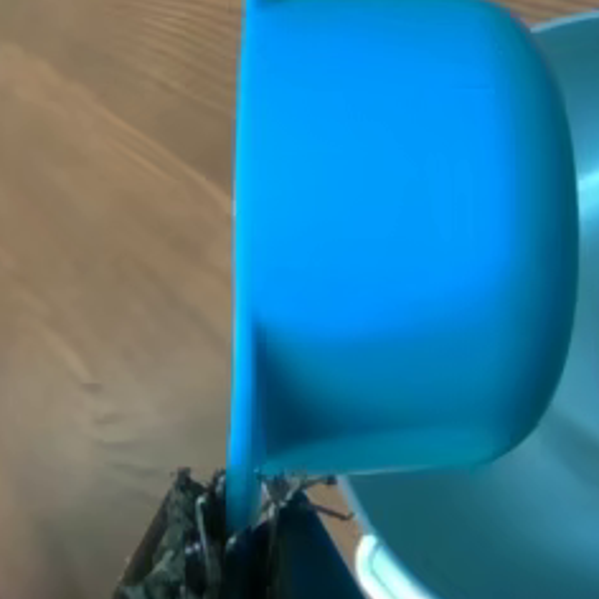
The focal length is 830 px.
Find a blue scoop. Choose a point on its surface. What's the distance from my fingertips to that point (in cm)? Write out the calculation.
Where the fingertips would meet: pixel (257, 529), depth ≈ 9.5 cm
Blue scoop: pixel (404, 184), depth ≈ 9.5 cm
Ahead = object depth − fingertip depth = 9.5 − 9.5 = 0.0 cm
Right of the fingertips ≈ 1.7 cm
Down from the fingertips ≈ -4.0 cm
Total distance = √(ahead² + right² + down²) = √(0.0² + 1.7² + (-4.0)²) = 4.3 cm
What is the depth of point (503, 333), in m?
0.10
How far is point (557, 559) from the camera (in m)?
0.24
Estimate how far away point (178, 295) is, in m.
0.52
